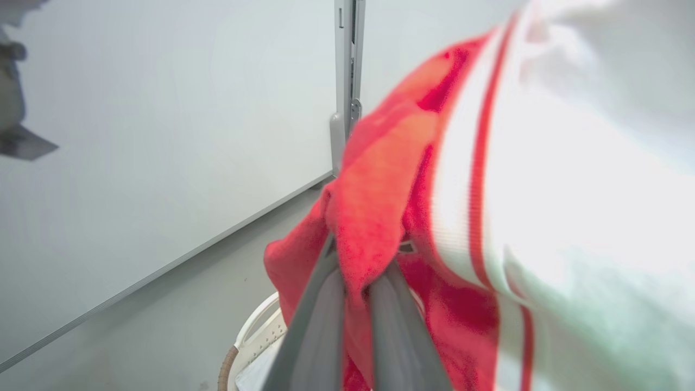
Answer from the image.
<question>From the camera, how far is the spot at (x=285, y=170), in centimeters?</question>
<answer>Approx. 65.7 centimeters</answer>
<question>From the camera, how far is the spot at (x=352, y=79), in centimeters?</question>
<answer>Approx. 69.5 centimeters</answer>
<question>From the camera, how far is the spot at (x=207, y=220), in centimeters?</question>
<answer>Approx. 56.4 centimeters</answer>
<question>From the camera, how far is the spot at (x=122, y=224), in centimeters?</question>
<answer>Approx. 44.1 centimeters</answer>
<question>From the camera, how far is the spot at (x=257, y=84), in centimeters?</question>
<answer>Approx. 49.5 centimeters</answer>
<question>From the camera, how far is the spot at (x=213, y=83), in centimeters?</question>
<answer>Approx. 43.9 centimeters</answer>
